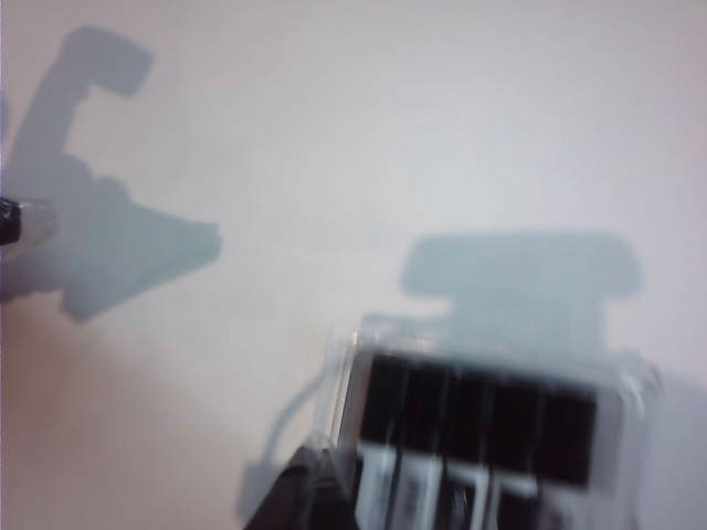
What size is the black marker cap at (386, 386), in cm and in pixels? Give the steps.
Actual size ≈ 3.0 cm
Endpoints: (378, 442), (392, 355)
Size in the image = √((392 - 378)² + (442 - 355)²) = 88 px
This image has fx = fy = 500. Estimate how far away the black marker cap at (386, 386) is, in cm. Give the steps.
Distance from the camera = focal length · actual size / size in the image = 500 · 3.0 / 88 = 17.0 cm
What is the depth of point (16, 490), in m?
0.215
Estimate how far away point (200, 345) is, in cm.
21.1
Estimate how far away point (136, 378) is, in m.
0.214
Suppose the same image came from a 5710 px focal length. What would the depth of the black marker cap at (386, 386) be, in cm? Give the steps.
Distance from the camera = focal length · actual size / size in the image = 5710 · 3.0 / 88 = 194.7 cm
